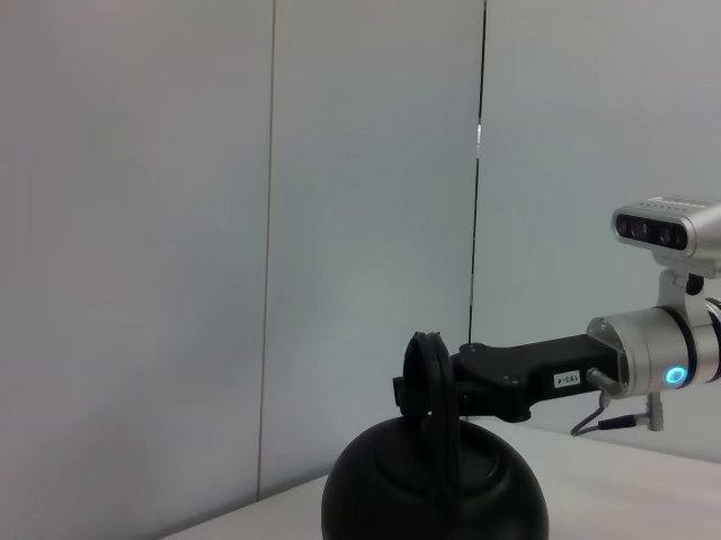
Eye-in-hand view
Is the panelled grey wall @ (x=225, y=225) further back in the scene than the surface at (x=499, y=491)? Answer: yes
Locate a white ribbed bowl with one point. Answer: not in frame
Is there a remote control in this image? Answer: no
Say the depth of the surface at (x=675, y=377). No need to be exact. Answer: 46 cm
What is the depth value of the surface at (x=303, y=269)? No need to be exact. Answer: 68 cm
